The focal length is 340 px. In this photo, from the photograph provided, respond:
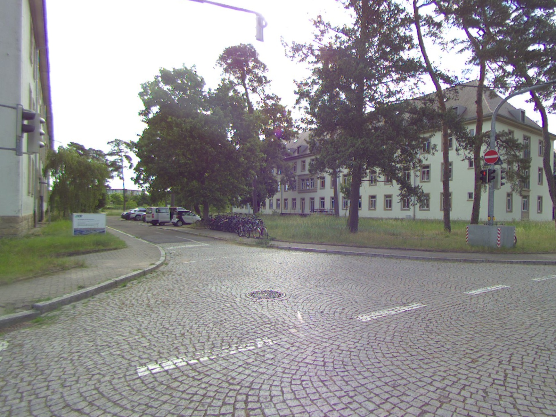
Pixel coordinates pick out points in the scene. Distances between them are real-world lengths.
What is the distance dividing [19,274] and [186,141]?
62.8 feet

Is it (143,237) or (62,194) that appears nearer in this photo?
(143,237)

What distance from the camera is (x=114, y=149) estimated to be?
267 feet

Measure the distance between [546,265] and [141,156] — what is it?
24.5 metres

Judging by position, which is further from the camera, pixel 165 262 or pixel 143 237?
pixel 143 237

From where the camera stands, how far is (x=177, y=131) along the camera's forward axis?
25.1 meters

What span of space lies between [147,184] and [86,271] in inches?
1969

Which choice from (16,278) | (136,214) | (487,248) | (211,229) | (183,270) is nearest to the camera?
(16,278)

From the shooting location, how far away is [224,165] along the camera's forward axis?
97.8 ft

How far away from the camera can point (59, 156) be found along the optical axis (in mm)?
31131

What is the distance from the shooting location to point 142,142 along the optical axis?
25.8 meters

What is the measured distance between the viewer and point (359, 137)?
14994 millimetres

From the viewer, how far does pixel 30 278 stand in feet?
24.0

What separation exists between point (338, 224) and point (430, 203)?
25.1 m

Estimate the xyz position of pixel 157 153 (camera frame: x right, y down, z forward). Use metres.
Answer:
(-8.87, -3.91, 25.71)

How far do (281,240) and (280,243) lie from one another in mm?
1442

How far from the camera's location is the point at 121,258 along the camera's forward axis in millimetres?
10988

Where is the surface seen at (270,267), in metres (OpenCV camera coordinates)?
(-0.20, 1.51, 9.10)

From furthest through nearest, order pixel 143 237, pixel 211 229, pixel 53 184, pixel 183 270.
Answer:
1. pixel 53 184
2. pixel 211 229
3. pixel 143 237
4. pixel 183 270

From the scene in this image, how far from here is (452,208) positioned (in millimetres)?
39638

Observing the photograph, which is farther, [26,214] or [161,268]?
[26,214]

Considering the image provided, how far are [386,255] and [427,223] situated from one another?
2021 cm

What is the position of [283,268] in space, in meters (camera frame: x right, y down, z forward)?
(0.14, 1.49, 8.79)
